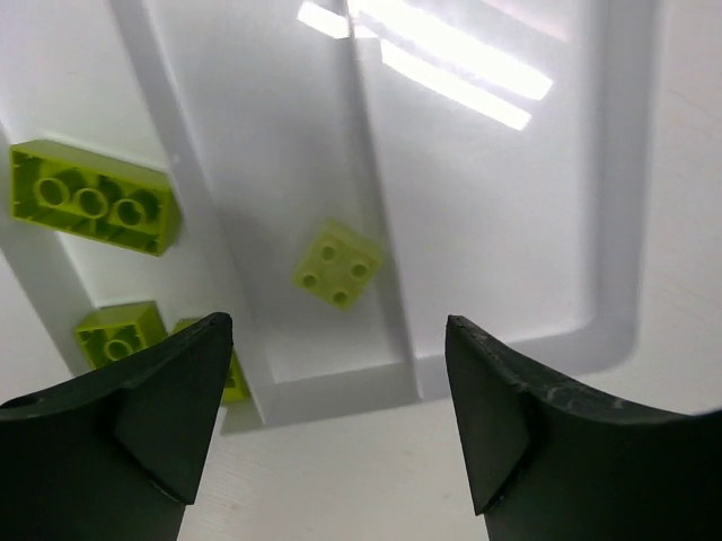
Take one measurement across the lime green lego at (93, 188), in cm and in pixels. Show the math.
Actual size ≈ 3.6 cm
Opposite edges: (81, 236), (103, 156)
Size in the image = √((103 − 81)² + (236 − 156)²) = 83 px
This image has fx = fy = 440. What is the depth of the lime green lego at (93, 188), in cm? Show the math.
Distance = focal length × actual size / size in the image = 440 × 3.6 / 83 = 19.1 cm
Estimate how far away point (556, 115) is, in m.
0.192
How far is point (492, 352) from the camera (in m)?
0.106
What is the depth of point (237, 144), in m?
0.197
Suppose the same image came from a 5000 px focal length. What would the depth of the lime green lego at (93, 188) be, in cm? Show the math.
Distance = focal length × actual size / size in the image = 5000 × 3.6 / 83 = 216.9 cm
